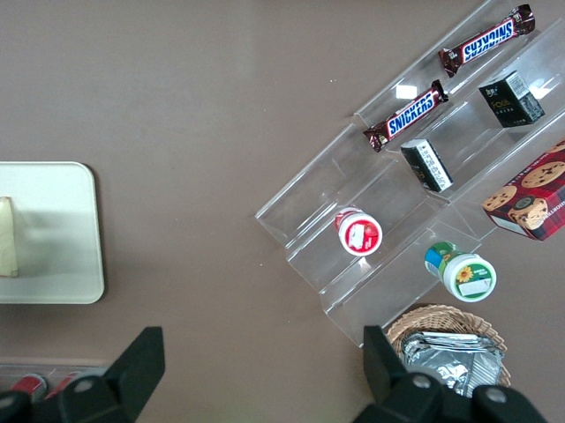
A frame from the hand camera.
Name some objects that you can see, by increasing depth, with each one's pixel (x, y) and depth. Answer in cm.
- white green-lidded jar: [470, 278], 37.6 cm
- white red-lidded jar: [358, 232], 41.0 cm
- small black box: [420, 155], 43.1 cm
- brown chocolate bar: [380, 134], 51.8 cm
- clear plastic container: [383, 294], 53.5 cm
- clear plastic display rack: [480, 155], 58.4 cm
- wicker basket: [436, 318], 61.6 cm

